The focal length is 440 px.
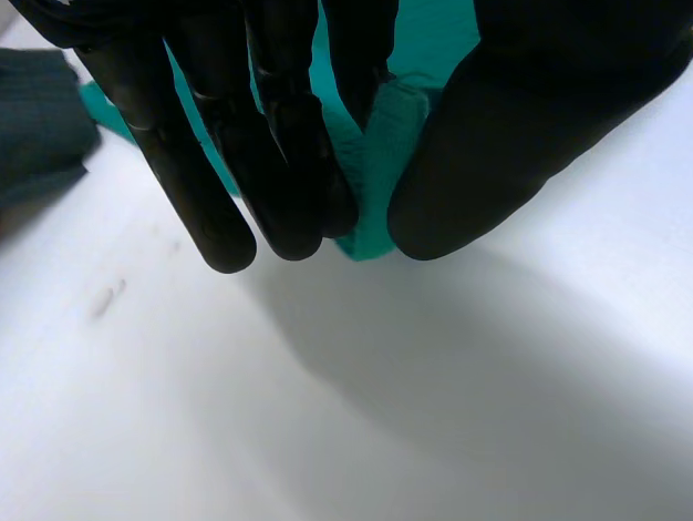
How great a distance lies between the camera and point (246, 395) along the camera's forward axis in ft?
0.614

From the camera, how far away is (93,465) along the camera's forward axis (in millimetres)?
198

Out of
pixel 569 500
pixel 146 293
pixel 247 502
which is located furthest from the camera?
pixel 146 293

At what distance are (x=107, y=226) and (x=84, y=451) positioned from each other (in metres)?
0.127

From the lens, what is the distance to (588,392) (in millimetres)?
149

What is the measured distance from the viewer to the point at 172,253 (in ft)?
0.767

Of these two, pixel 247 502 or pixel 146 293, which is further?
pixel 146 293

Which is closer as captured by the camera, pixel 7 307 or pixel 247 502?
pixel 247 502

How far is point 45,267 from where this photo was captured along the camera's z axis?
10.33 inches

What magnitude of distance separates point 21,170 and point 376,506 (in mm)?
311

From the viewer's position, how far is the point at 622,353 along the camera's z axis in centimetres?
15.0

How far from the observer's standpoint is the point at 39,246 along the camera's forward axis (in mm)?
272

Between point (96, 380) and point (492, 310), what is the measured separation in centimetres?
19.3

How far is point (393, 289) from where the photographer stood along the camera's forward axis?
18.5 cm

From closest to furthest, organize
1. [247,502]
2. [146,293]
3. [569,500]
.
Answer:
[569,500]
[247,502]
[146,293]

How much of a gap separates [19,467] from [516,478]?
22.9 cm

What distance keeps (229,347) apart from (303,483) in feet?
0.223

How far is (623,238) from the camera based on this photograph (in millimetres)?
164

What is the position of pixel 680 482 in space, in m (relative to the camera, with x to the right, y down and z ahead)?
(0.103, 0.068, 0.133)

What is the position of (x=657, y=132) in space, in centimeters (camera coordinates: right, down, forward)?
(12.6, -5.2, 17.6)

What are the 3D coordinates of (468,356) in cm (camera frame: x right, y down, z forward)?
(4.7, 3.7, 16.5)

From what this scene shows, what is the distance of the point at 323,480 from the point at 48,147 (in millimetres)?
291

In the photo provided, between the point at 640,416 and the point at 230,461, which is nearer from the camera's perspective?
the point at 640,416
